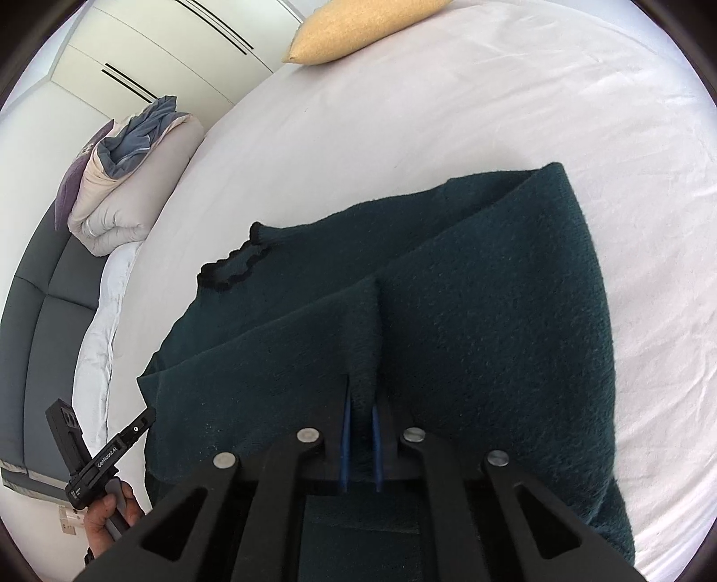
Prompt: Is the surface at (353, 329) more in the foreground than the surface at (246, 476)?
Response: no

Prompt: What's the depth to the surface at (165, 293)? (in centimeters) Digits only.
Response: 42.3

Prompt: At what distance from the camera does the surface at (286, 340) appear? (in centimeters) Digits only.
Response: 15.3

Prompt: Please compute the straight-line distance between the surface at (353, 329) and the surface at (286, 340). (in centimeters) Digits only.
Response: 4.6

Prompt: need distance the surface at (246, 476) to the surface at (165, 293)
(in centimeters) Digits only.
Response: 49.6

Prompt: I need to know which is nearer the camera, the surface at (183, 164) or the surface at (271, 368).
Response: surface at (271, 368)

Prompt: What is the distance between the camera and the surface at (407, 243)? (in centimeters) Digits only.
Response: 14.8

